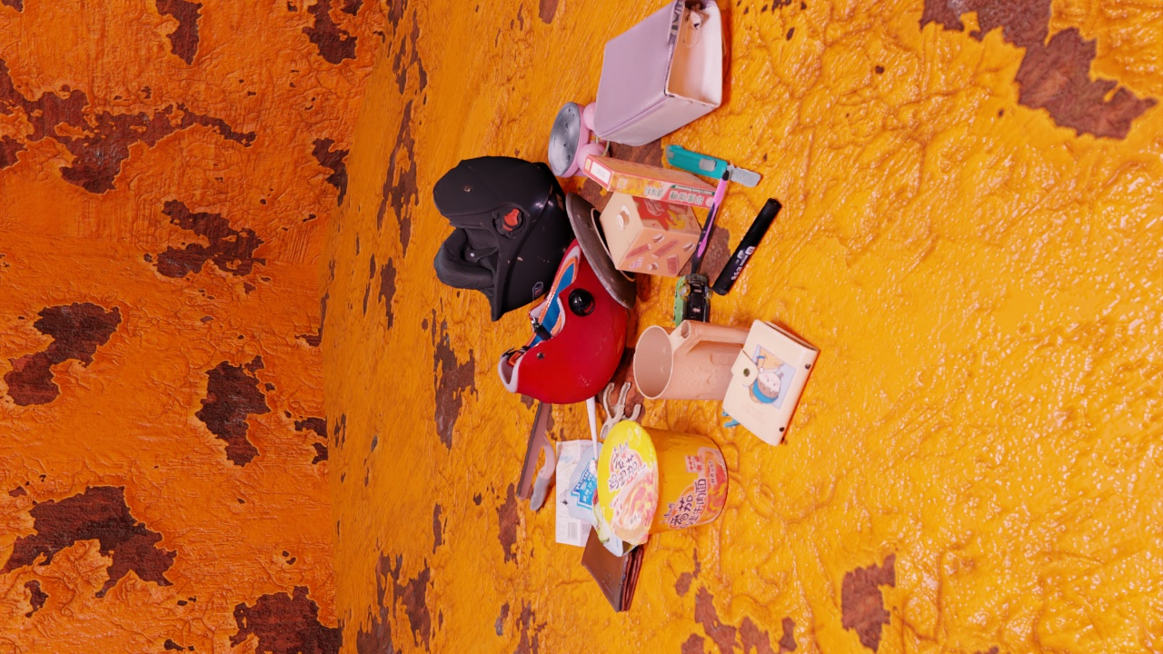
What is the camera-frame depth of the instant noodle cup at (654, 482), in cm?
98.7
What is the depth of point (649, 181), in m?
1.006
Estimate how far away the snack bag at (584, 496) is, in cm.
115.6
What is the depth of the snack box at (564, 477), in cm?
127.7
